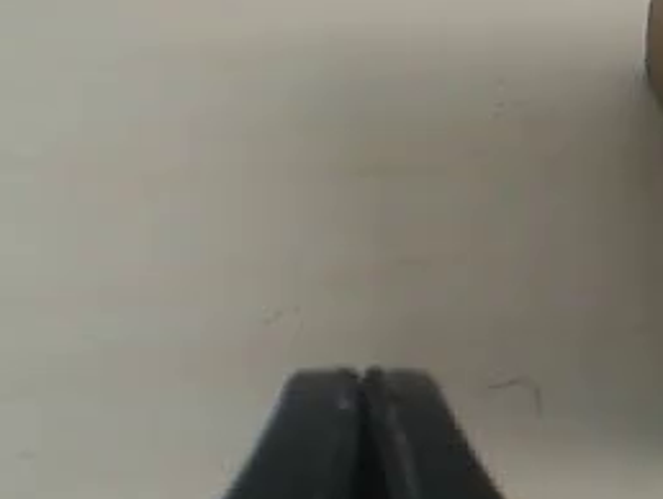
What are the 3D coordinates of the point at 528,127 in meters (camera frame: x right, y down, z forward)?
(0.071, -0.044, 0.453)

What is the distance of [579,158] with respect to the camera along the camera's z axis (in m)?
0.438

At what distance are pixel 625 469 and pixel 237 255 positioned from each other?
13.6 cm

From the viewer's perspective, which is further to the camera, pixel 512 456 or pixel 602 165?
pixel 602 165

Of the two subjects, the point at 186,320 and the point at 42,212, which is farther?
the point at 42,212

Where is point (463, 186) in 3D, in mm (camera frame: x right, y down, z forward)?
(45, -21, 427)

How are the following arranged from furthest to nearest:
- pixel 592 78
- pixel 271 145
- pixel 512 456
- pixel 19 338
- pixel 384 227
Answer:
pixel 592 78
pixel 271 145
pixel 384 227
pixel 19 338
pixel 512 456

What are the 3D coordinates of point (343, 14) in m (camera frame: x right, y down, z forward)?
(0.005, -0.097, 0.514)

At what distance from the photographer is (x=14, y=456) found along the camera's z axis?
34.2 cm

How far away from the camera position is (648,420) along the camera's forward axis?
34.8 cm

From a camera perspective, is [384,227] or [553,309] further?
[384,227]

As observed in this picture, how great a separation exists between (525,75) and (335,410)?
0.387m

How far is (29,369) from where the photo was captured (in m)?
0.366

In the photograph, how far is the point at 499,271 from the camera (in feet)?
1.293

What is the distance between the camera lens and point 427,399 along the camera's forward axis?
0.110 m

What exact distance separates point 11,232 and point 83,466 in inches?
4.04

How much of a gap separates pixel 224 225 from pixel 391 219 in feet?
0.179

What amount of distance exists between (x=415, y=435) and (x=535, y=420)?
0.829 ft

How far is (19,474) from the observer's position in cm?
33.8

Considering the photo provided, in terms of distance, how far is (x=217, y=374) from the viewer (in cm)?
36.3

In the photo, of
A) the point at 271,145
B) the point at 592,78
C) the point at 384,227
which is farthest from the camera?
the point at 592,78

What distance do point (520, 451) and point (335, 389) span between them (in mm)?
238

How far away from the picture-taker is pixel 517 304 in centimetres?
38.3
